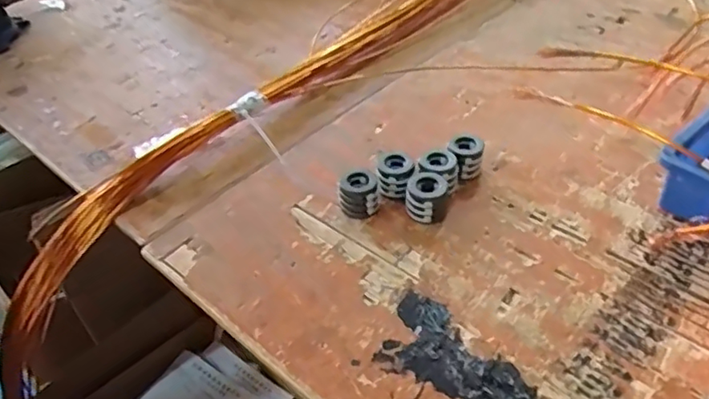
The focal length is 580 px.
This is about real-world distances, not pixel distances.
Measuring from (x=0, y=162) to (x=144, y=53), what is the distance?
550 mm

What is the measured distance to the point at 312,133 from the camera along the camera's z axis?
0.86 metres

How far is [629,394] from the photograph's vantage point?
520 mm

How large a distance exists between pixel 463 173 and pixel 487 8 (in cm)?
56.8

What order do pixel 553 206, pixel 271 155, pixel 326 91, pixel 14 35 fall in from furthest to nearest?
pixel 14 35 > pixel 326 91 > pixel 271 155 > pixel 553 206

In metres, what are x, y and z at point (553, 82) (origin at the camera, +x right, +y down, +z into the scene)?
(0.320, -0.190, 0.933)

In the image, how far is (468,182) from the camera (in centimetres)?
74.6

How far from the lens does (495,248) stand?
0.66 metres

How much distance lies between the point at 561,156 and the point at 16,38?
1.09 meters

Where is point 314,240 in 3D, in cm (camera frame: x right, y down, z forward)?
(-4.7, 4.9, 68.3)

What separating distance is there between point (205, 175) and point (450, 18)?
595 mm

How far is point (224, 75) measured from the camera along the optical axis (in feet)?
3.30

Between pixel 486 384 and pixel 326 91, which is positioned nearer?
pixel 486 384

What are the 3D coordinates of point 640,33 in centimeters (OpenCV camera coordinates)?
(52.6, -30.6, 106.3)

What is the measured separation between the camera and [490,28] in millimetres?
1097

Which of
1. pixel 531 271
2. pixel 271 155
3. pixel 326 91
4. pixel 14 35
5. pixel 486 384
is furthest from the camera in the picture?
pixel 14 35

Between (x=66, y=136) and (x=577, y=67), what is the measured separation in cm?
82.6

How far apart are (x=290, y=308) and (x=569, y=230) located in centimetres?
33.6

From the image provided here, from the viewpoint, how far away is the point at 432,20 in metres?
1.10

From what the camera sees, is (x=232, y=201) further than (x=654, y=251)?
Yes

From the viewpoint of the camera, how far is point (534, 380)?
1.754ft

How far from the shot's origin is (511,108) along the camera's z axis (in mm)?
887

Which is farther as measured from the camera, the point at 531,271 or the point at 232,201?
the point at 232,201
